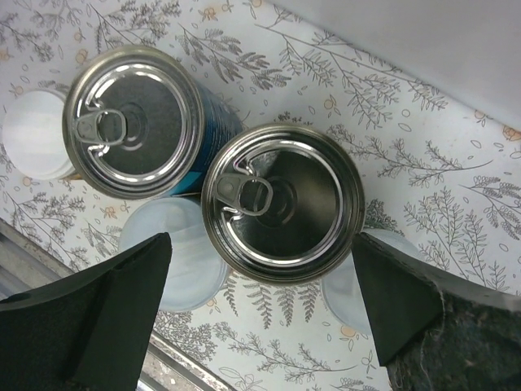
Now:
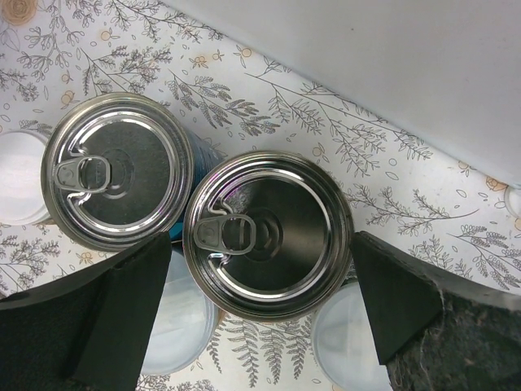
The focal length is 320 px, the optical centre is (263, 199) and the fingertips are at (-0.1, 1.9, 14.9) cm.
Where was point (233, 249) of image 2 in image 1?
[246, 209]
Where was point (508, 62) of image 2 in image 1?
out of view
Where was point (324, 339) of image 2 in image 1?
[332, 282]
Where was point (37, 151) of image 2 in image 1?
[57, 108]
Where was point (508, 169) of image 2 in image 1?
out of view
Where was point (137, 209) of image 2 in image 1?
[153, 160]
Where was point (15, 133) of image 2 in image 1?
[36, 91]
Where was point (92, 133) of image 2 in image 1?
[107, 87]
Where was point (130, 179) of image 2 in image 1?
[145, 131]
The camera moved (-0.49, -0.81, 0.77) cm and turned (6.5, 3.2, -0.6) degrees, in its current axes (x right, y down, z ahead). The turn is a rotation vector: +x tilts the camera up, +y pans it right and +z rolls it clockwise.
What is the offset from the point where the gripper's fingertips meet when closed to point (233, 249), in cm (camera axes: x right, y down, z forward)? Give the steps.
Match in image 1: (246, 209)
Lens distortion: small
Without the rotation = (246, 209) rotated by (-6.5, -3.2, 0.6) degrees = (227, 245)
Shift in x = 227 − 233 = -6 px, too small to triangulate
Estimated depth ≈ 16.0 cm
Right of the camera = (x − centre x) × depth ÷ focal length = (233 − 263) × 16.0 ÷ 320 = -1.5 cm
Down from the camera = (y − centre y) × depth ÷ focal length = (249 − 199) × 16.0 ÷ 320 = 2.5 cm
From the fingertips = (right, down, depth) − fingertips = (-1.5, 2.5, 16.0) − (-0.1, 1.9, 14.9) = (-1.4, 0.6, 1.1) cm
Is that point where the fingertips would close? maybe
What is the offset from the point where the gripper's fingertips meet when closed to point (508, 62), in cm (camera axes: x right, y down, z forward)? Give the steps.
Match in image 1: out of view, so can't triangulate
Estimated depth ≈ 13.7 cm
Right of the camera ≈ 10.7 cm
Down from the camera ≈ -6.0 cm
From the fingertips = (right, down, depth) − fingertips = (10.7, -6.0, 13.7) − (-0.1, 1.9, 14.9) = (10.8, -7.9, -1.2) cm
Is that point where the fingertips would close? no
